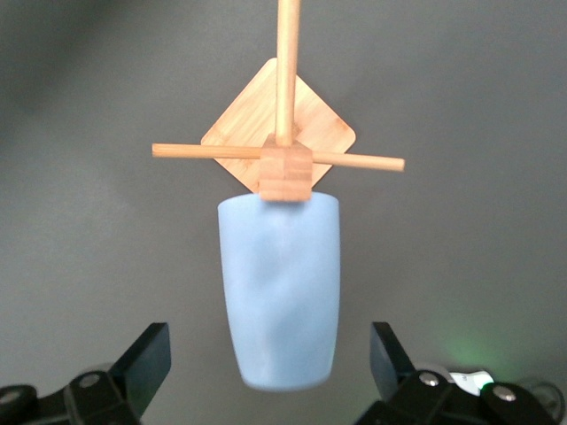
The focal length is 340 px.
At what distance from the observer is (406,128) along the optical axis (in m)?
0.50

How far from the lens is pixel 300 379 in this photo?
19.2 cm

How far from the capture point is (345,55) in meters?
0.47

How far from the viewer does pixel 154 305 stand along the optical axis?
1.790ft

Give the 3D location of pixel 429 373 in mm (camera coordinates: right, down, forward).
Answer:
(45, 51, 108)

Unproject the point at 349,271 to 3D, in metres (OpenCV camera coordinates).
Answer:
(0.101, 0.092, 0.545)

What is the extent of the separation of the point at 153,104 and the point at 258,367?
0.41 m

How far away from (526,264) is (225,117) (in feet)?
1.74

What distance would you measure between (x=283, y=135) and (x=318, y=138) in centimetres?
31.4

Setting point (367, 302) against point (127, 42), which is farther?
point (367, 302)

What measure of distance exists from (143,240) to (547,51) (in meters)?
0.65

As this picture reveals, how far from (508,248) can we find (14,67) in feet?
2.53

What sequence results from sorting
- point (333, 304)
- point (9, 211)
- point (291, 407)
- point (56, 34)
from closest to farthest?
point (333, 304)
point (56, 34)
point (9, 211)
point (291, 407)

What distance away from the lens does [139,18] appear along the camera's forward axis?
44.9 centimetres

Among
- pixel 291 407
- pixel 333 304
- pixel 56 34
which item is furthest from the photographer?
pixel 291 407

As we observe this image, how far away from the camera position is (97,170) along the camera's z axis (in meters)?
0.49

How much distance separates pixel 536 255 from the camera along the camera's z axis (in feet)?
1.81

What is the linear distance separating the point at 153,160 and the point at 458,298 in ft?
1.74

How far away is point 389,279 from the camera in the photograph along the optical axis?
0.55m

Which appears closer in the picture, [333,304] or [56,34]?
[333,304]

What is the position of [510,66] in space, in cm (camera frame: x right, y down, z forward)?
(32.0, -20.9, 48.3)

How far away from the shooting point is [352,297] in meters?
0.56

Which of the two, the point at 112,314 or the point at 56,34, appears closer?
the point at 56,34
